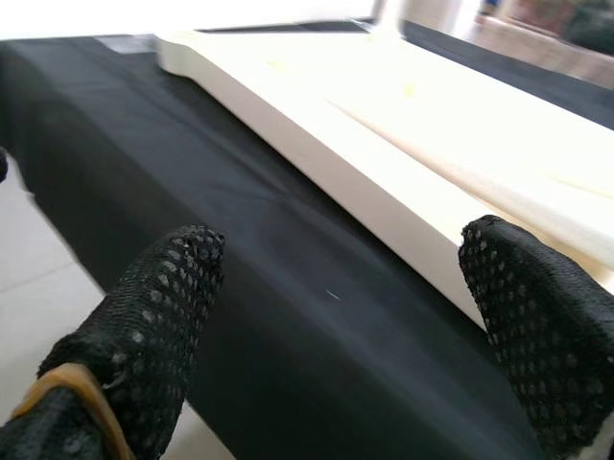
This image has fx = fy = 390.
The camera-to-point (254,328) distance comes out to 7.9 inches.
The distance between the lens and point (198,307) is 3.2 inches.
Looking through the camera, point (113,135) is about 11.9 inches away.
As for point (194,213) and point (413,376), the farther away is point (194,213).
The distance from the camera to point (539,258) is 2.8 inches.
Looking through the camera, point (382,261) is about 9.4 inches away.
